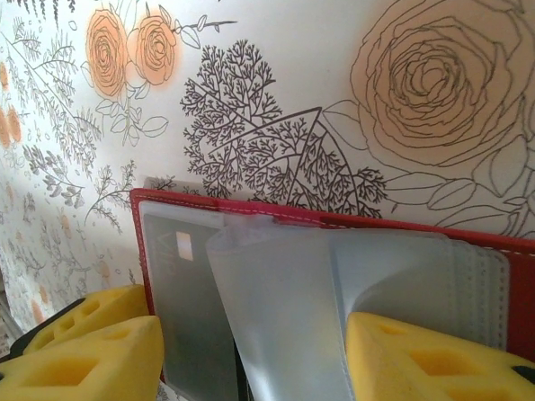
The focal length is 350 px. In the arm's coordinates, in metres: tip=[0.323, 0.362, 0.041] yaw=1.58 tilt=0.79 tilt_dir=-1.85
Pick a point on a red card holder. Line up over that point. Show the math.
Red card holder: pixel (518, 250)
Where the gripper would land: (279, 314)
Error right in the picture ≈ 0.049 m
Error up in the picture ≈ 0.029 m
Picture right, in the arm's axes = (cos(yaw), sin(yaw)) = (cos(1.58), sin(1.58)) = (-0.009, 1.000)
Picture up, in the arm's axes = (-sin(yaw), cos(yaw)) = (-1.000, -0.009)
Move = error right × picture right + error up × picture up = 0.049 × (-0.009, 1.000) + 0.029 × (-1.000, -0.009) = (-0.029, 0.049) m
Goal = tip + move = (0.323, 0.362) + (-0.029, 0.049) = (0.294, 0.411) m
Length of the move = √((-0.029)² + 0.049²) = 0.057 m
Already lined up (within 0.02 m)? 0.057 ≥ 0.02, so no
